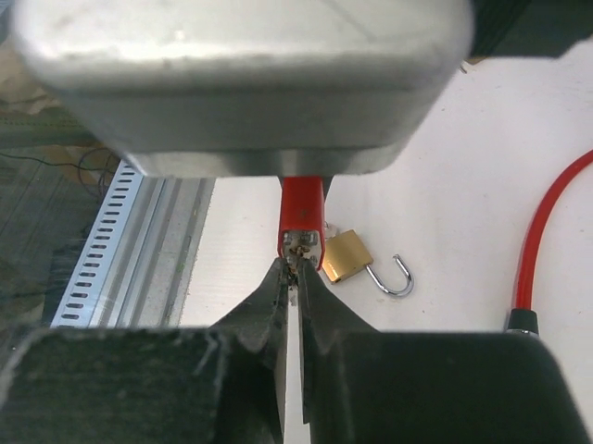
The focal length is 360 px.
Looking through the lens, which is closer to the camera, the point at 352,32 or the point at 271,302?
the point at 352,32

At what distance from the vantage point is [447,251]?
36.4 cm

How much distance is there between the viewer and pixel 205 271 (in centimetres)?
36.7

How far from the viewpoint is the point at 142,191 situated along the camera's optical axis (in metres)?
0.42

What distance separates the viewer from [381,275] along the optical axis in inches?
13.97

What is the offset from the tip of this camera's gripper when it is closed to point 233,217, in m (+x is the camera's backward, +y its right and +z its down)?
(-0.248, -0.069, -0.025)

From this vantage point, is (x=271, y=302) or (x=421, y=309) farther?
(x=421, y=309)

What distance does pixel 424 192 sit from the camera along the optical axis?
39.9 cm

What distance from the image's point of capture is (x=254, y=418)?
6.2 cm

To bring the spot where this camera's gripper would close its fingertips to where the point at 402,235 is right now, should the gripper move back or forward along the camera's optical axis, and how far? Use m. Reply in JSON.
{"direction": "forward", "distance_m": 0.225}

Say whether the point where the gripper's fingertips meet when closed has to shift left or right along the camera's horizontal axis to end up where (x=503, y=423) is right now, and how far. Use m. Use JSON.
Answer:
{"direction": "right", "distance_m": 0.018}

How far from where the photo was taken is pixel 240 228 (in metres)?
0.39

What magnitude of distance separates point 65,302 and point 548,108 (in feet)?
1.98

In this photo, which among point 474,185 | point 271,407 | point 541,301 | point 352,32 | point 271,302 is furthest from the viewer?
point 474,185

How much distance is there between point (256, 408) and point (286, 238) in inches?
3.39

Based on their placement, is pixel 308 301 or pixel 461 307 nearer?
pixel 308 301

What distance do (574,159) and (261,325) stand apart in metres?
0.48

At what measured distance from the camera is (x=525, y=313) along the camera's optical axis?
0.31 m

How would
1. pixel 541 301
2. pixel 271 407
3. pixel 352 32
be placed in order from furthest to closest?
pixel 541 301 → pixel 271 407 → pixel 352 32

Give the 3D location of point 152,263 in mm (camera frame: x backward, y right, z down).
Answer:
(-378, -153, 41)

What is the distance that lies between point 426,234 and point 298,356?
17.9cm

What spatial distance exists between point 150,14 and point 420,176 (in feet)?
1.35

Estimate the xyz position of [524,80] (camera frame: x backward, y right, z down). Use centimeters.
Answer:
(-48.0, 30.6, -19.4)

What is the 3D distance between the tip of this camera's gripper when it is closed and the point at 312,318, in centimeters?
6.4

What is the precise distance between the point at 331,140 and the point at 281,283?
0.08 meters

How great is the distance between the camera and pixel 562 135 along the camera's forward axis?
1.409 feet

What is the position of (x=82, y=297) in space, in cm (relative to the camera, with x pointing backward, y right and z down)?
(-36.2, -21.8, 7.4)
